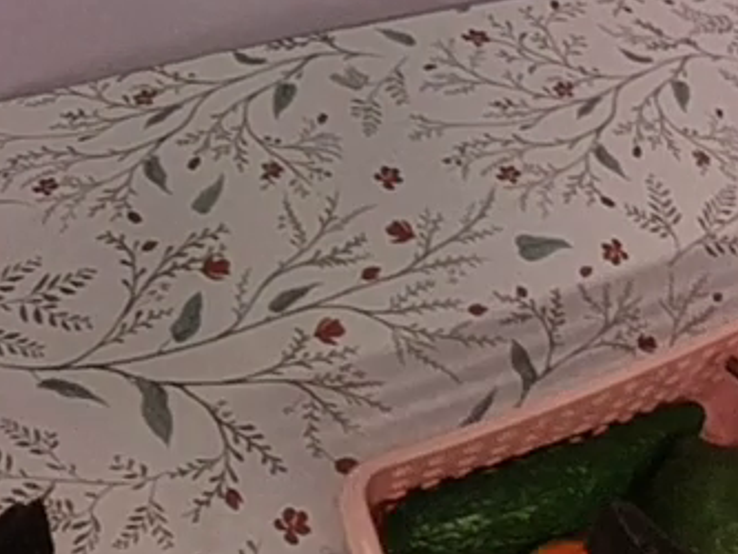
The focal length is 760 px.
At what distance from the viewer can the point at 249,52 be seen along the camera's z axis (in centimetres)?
50.8

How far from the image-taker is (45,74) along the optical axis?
480 millimetres

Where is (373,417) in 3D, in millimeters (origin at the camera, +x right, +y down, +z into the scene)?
(3, 71, 375)

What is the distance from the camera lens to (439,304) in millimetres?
409

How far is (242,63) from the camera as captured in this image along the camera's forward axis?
50.1 cm

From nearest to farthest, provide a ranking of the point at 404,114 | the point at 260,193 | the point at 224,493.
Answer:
the point at 224,493, the point at 260,193, the point at 404,114

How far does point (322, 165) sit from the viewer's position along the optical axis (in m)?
0.456

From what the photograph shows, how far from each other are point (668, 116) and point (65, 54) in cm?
42.1

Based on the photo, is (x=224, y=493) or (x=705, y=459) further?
(x=224, y=493)

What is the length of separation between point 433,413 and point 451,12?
12.20 inches

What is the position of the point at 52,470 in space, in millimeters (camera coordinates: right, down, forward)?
(-156, 101, 350)

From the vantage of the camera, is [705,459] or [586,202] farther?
[586,202]

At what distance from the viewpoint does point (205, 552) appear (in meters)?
0.336

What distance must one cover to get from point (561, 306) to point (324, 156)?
170 millimetres

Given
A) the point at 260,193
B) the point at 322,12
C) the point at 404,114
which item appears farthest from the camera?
the point at 322,12

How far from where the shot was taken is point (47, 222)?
426 mm

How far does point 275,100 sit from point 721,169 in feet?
0.991

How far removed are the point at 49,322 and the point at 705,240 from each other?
38.8 cm

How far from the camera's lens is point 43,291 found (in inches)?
15.87

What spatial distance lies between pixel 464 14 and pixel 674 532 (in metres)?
0.393

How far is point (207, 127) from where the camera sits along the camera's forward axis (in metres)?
0.470

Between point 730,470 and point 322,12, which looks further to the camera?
point 322,12

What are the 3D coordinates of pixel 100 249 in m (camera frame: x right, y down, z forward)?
(-0.155, -0.014, 0.419)
